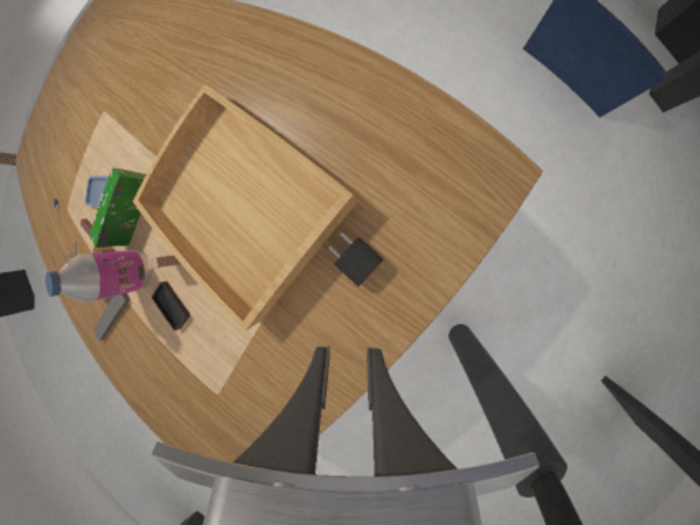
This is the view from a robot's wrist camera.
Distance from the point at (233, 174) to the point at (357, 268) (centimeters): 19.0 cm
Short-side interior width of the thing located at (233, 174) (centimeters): 16.8 cm
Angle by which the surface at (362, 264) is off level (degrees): 1°
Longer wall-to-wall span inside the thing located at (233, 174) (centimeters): 22.7 cm
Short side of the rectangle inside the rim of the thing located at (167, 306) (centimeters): 3.4 cm
